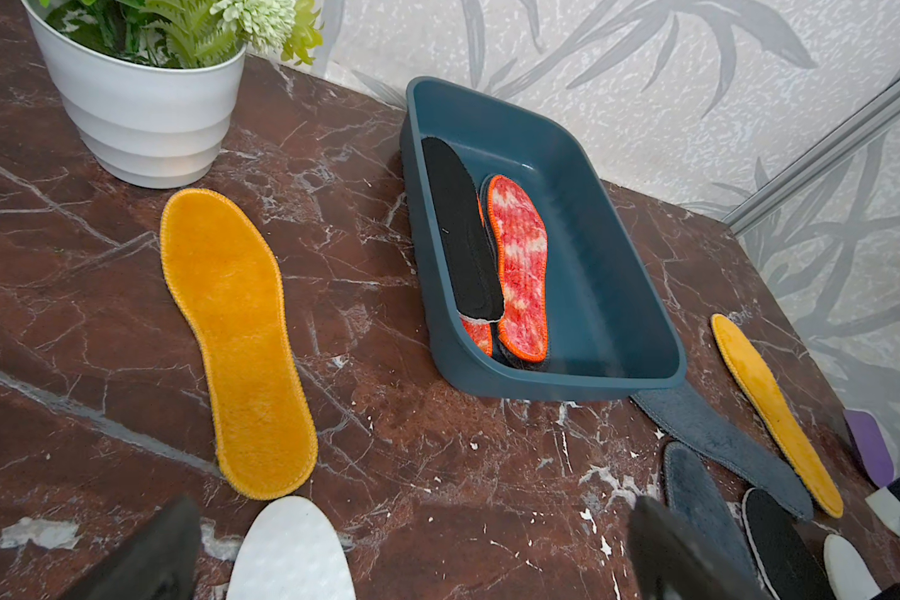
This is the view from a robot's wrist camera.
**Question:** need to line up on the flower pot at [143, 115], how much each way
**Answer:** left: 0.180 m, then up: 0.053 m

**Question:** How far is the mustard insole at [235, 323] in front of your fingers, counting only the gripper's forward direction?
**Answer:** 0.196 m

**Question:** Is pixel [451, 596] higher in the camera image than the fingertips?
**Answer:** no

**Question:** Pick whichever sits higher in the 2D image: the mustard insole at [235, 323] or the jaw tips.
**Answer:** the mustard insole at [235, 323]

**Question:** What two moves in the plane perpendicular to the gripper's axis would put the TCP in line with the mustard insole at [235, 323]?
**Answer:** left: 0.131 m, then down: 0.075 m

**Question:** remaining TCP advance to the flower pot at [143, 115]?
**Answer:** 0.231 m

